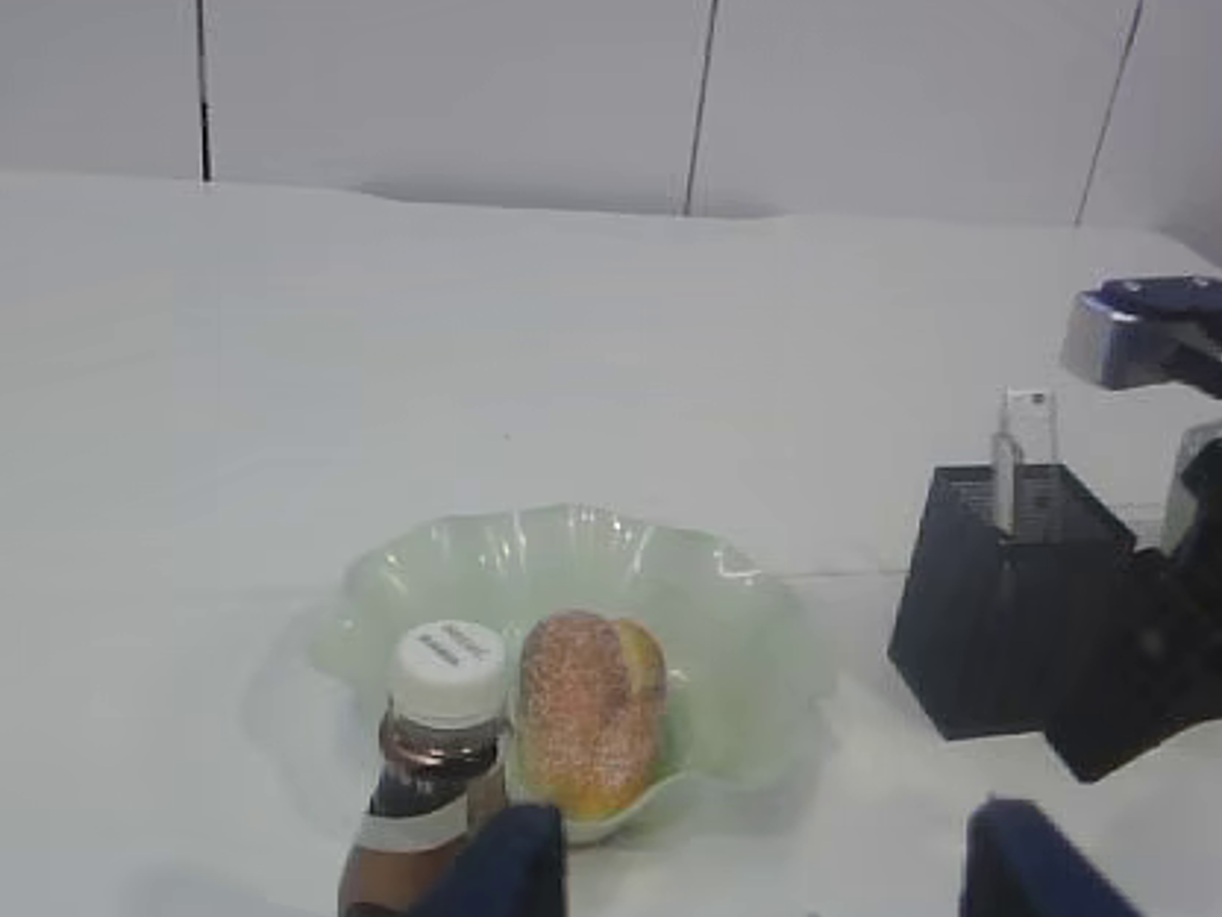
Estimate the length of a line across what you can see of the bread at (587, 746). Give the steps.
Real size ≈ 8.6 cm
Edges: (584, 818), (595, 616)
Apparent size = sqrt((595 - 584)^2 + (818 - 616)^2) = 202 px
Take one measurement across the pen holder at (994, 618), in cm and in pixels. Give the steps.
Real size ≈ 13.3 cm
Edges: (975, 736), (1044, 465)
Apparent size = sqrt((1044 - 975)^2 + (736 - 465)^2) = 280 px
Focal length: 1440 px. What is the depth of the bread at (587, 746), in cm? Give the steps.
Depth = focal length * real size / apparent size = 1440 * 8.6 / 202 = 61.3 cm
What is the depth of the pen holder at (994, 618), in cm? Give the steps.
Depth = focal length * real size / apparent size = 1440 * 13.3 / 280 = 68.4 cm
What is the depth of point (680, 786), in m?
0.62
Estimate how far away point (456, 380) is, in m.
0.94
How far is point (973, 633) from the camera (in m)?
0.66
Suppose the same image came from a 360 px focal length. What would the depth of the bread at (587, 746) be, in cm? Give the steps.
Depth = focal length * real size / apparent size = 360 * 8.6 / 202 = 15.3 cm
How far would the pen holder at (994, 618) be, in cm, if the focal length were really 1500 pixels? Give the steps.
Depth = focal length * real size / apparent size = 1500 * 13.3 / 280 = 71.2 cm
